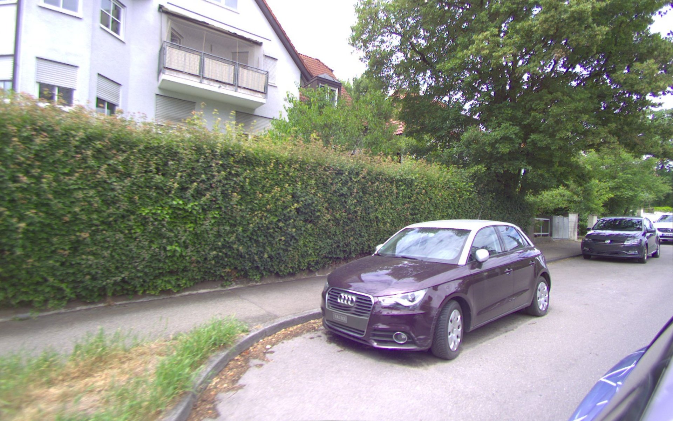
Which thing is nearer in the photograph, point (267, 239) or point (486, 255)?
point (486, 255)

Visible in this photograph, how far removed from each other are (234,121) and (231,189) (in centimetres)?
110

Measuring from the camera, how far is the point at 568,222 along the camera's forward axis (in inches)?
674

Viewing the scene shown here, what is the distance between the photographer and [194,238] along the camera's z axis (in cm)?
539

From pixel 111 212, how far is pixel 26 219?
0.85 metres

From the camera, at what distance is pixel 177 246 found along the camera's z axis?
16.9ft

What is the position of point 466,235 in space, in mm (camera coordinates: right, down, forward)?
(1729, 359, 4479)

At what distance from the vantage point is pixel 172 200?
201 inches

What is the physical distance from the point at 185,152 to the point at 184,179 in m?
0.41

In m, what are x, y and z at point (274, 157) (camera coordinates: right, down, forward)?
(-1.05, -0.87, 6.36)

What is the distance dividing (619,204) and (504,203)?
16707 mm

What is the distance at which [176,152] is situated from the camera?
17.3ft

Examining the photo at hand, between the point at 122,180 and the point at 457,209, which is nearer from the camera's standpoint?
the point at 122,180

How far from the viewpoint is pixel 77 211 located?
4.34 m

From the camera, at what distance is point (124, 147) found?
15.8ft

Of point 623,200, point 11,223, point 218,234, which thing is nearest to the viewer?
point 11,223

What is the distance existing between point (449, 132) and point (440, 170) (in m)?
4.25

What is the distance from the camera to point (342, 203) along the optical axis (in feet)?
24.1

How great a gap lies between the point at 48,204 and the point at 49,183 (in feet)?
0.82

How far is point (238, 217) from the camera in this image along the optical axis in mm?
5755

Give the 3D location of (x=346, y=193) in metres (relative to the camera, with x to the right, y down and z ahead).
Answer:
(0.32, -0.27, 7.41)

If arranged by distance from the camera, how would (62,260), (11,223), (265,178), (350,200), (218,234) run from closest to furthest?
(11,223) → (62,260) → (218,234) → (265,178) → (350,200)

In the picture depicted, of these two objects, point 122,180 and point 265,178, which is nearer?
point 122,180
